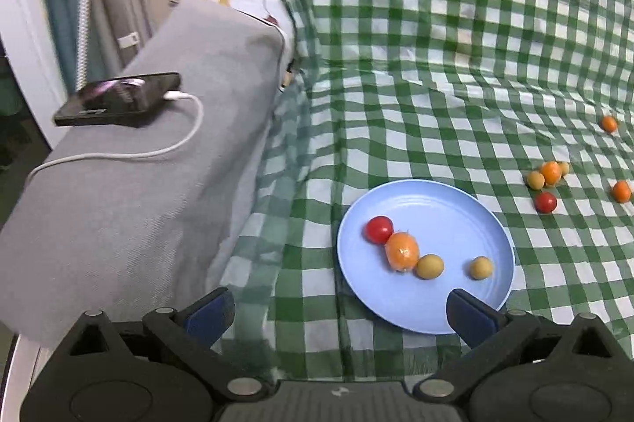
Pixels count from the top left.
- Which way, right or left, should the light blue plate near (450, 225) be pushed, as seen from the camera, to bring it to the middle of the picture?
A) left B) right
- A) left
- When swapping the black phone and the red tomato near (379, 229), which object travels toward the right of the frame: the red tomato near (379, 229) or the black phone?
A) the red tomato B) the black phone
- B) the black phone
- In a left-right flipped copy of this picture, which side would the red tomato near (379, 229) be on relative to the black phone, right or left?
A) left B) right
- A) left
